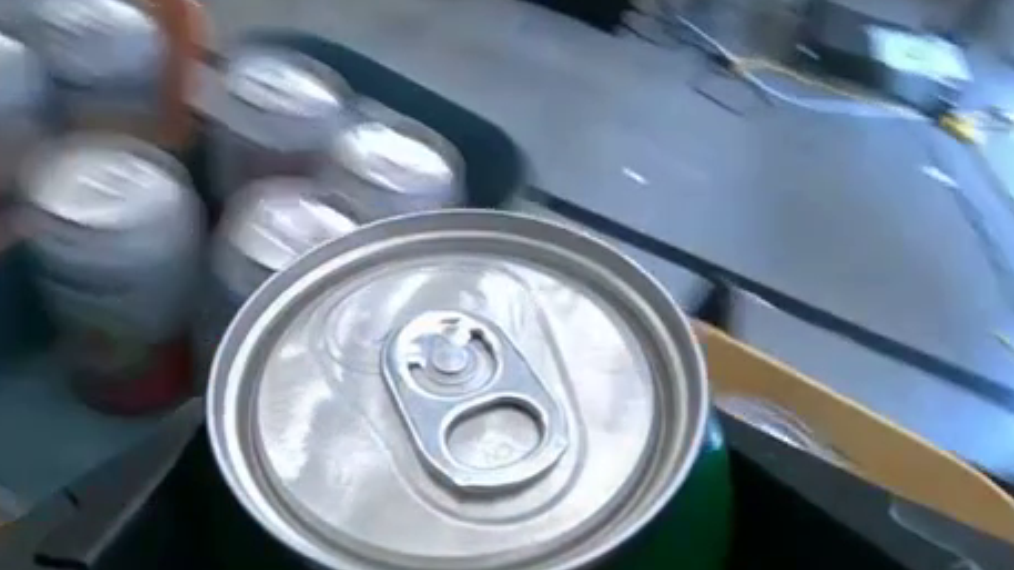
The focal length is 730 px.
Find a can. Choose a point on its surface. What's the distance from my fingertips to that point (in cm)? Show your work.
Where the fingertips would meet: pixel (473, 440), depth ≈ 10.9 cm
Can: pixel (112, 220), depth ≈ 27.8 cm
Ahead = object depth - fingertip depth = 27.8 - 10.9 = 16.9 cm
Right of the fingertips ≈ -12.3 cm
Down from the fingertips ≈ -5.6 cm
Straight-line distance = √(ahead² + right² + down²) = √(16.9² + (-12.3)² + (-5.6)²) = 21.6 cm
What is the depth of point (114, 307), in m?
0.287
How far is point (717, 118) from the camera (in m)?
2.346
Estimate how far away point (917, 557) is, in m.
0.062
